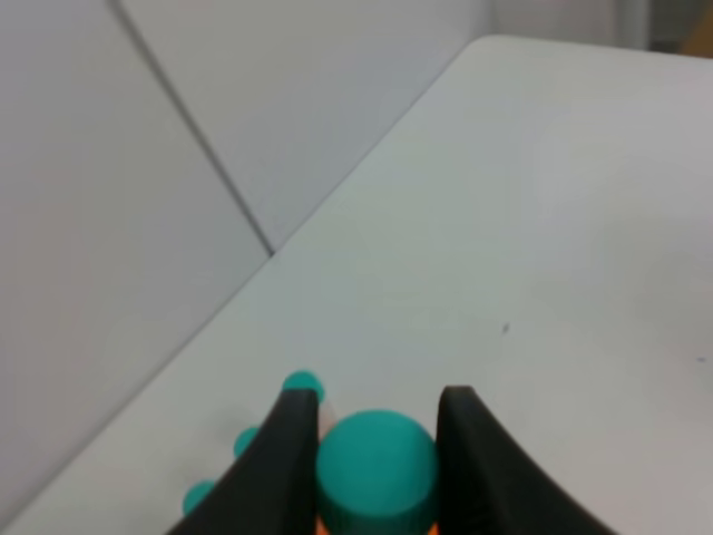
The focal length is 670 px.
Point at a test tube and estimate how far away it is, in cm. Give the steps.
Pixel: (378, 469)
Endpoints: (315, 472), (438, 472)
Apparent span = 438 - 315 = 123 px
Actual span ~ 1.9 cm
Distance from the camera = focal length * actual span / apparent span = 670 * 1.9 / 123 = 10.3 cm
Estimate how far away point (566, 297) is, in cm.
47.4
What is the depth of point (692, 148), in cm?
54.8
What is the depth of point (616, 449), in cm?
38.5
